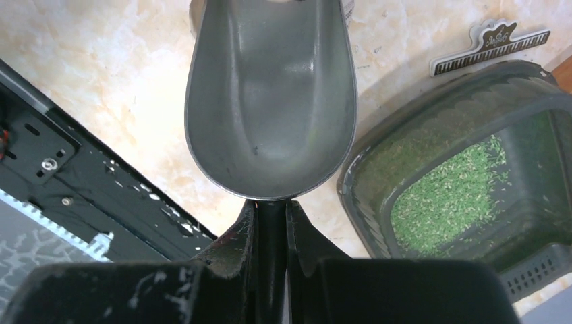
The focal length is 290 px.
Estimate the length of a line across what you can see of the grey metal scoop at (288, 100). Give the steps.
Actual size ≈ 7.9 cm
Endpoints: (186, 100), (355, 100)
Size in the image = 355 - 186 = 169 px
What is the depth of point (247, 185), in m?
0.137
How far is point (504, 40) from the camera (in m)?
0.340
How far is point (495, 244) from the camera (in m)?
0.474
